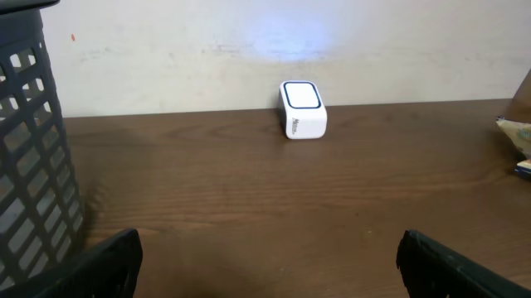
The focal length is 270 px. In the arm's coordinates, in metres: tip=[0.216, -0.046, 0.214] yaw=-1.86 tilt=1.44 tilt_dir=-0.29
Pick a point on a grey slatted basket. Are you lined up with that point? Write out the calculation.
Grey slatted basket: pixel (33, 149)
Spot straight below the gripper: below the picture
Gap right in the picture ≈ -0.192 m
Gap up in the picture ≈ 0.122 m
Picture right, in the arm's axes = (cos(yaw), sin(yaw)) = (cos(-1.86), sin(-1.86)) = (-0.285, -0.958)
Picture up, in the arm's axes = (-sin(yaw), cos(yaw)) = (0.958, -0.285)
Move = gap right × picture right + gap up × picture up = -0.192 × (-0.285, -0.958) + 0.122 × (0.958, -0.285) = (0.172, 0.149) m
Target = tip + move = (0.216, -0.046) + (0.172, 0.149) = (0.388, 0.103) m
Length of the move = √(0.172² + 0.149²) = 0.228 m
Lined up (within 0.02 m)? 0.228 ≥ 0.02, so no
